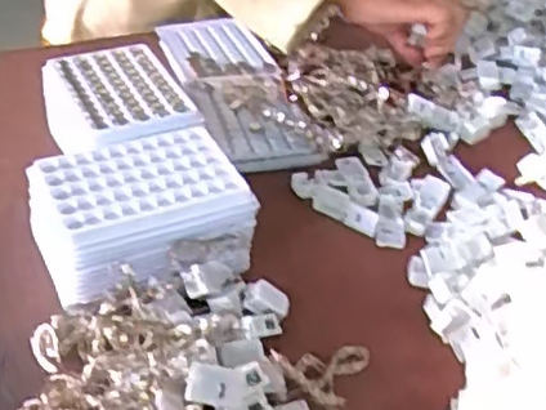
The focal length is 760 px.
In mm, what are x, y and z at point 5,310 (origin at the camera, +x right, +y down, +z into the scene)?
(-173, 68, 498)

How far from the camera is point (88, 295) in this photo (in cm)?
48.4

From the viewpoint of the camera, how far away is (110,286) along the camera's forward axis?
48.6 cm

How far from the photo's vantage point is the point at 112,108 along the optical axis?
0.60 meters

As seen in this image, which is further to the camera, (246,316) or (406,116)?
(406,116)

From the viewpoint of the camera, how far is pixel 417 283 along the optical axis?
0.54 meters

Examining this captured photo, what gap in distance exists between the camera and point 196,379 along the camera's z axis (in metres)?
0.38

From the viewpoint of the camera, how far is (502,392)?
41.8 cm

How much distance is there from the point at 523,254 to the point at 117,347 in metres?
0.27

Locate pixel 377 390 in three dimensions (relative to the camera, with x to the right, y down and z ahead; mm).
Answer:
(64, 112, 463)

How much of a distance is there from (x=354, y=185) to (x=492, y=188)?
0.11 m

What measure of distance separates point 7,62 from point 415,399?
49.4 centimetres

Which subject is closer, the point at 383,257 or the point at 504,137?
the point at 383,257

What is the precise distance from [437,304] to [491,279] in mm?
41

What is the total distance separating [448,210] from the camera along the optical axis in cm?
59.1

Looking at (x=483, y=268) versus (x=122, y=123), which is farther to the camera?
(x=122, y=123)

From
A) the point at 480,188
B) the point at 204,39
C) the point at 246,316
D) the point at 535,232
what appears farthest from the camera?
the point at 204,39

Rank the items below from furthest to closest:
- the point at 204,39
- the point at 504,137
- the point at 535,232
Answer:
1. the point at 204,39
2. the point at 504,137
3. the point at 535,232

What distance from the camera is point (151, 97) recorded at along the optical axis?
603 mm

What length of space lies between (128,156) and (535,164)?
0.34 m

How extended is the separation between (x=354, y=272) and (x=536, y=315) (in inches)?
5.12

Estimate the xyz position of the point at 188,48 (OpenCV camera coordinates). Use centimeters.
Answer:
(-8.3, -15.4, 75.5)

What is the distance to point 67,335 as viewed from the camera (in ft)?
1.52
